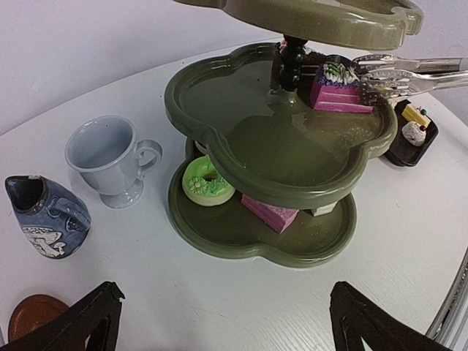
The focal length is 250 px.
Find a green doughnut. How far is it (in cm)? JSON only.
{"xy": [203, 186], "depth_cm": 29.9}
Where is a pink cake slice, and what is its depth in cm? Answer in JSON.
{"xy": [278, 217], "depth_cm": 27.6}
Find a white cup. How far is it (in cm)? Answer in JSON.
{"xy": [103, 150], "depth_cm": 29.4}
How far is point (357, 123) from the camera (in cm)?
22.4
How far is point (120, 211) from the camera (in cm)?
30.4
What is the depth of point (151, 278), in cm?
25.4
